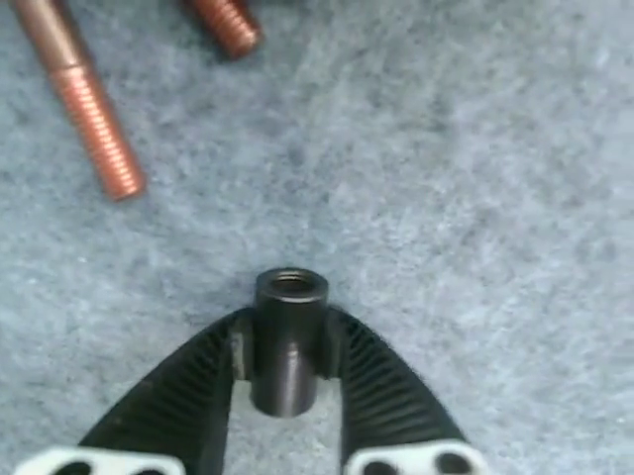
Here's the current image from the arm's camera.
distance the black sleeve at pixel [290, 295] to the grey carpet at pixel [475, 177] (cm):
5.2
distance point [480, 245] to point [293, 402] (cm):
6.1
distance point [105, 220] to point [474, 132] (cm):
9.2
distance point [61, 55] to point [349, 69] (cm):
5.8
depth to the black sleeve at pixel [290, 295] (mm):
102
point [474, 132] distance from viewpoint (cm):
10.3
